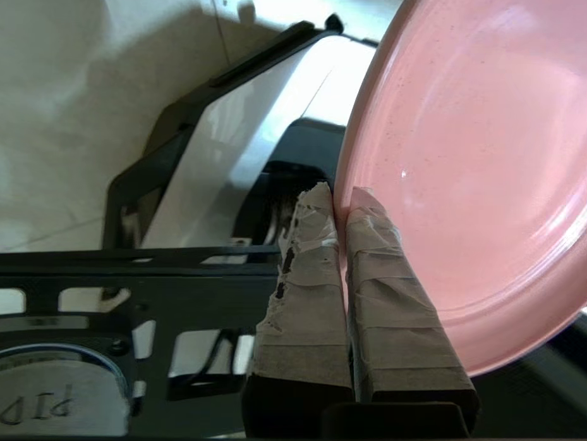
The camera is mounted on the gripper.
From the viewpoint of this photo, the spot at pixel (121, 14) is fifty-seven centimetres away.
The depth at the spot at pixel (488, 96) is sixteen centimetres.
Measured point to point, the spot at pixel (467, 54) and the spot at pixel (249, 141) are thirty-three centimetres apart.
The spot at pixel (79, 218) sits sixty-eight centimetres from the camera.
The spot at pixel (249, 141) sits forty-six centimetres from the camera.
From the viewpoint of this photo, the spot at pixel (467, 54) is fifteen centimetres away.
